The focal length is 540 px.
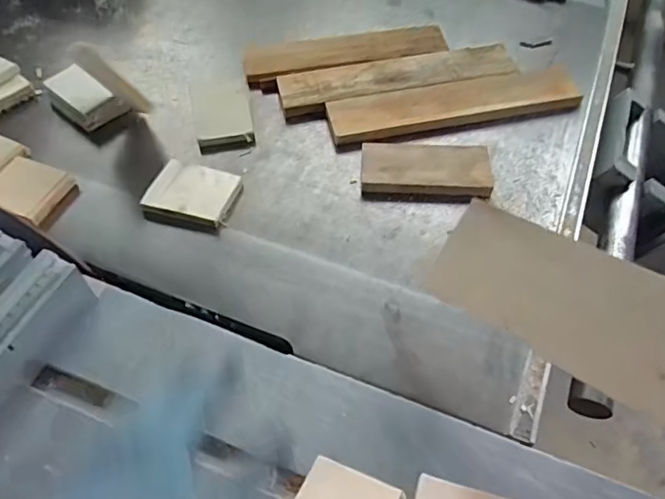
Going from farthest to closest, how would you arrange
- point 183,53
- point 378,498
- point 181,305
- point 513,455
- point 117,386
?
point 183,53 → point 181,305 → point 117,386 → point 513,455 → point 378,498

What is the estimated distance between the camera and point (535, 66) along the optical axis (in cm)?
66.8

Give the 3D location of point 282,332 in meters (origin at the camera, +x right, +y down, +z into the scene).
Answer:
(-0.045, 0.075, 0.492)

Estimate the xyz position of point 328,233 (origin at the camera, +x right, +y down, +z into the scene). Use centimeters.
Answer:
(-0.3, -1.7, 55.2)

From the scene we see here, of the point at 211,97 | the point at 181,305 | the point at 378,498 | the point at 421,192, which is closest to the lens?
the point at 378,498

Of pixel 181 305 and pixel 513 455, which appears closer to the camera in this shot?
pixel 513 455

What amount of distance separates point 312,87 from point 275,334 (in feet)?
1.023

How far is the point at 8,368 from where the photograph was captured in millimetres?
466

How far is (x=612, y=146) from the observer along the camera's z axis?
610 mm

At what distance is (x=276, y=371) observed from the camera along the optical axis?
0.466 metres

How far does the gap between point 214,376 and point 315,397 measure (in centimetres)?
8.7

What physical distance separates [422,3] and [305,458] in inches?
24.89

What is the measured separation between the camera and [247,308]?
51.0cm

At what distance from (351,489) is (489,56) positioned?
534 mm

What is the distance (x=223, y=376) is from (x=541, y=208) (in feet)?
1.168

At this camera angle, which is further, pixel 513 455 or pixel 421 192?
pixel 421 192

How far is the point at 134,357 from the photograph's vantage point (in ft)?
1.579

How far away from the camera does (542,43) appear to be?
27.37 inches

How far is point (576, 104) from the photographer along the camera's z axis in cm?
62.2

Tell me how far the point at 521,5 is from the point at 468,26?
97 millimetres

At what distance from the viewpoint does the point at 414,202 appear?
57.4 centimetres

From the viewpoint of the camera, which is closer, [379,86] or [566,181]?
[566,181]

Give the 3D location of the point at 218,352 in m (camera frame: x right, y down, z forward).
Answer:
(-0.098, 0.089, 0.477)
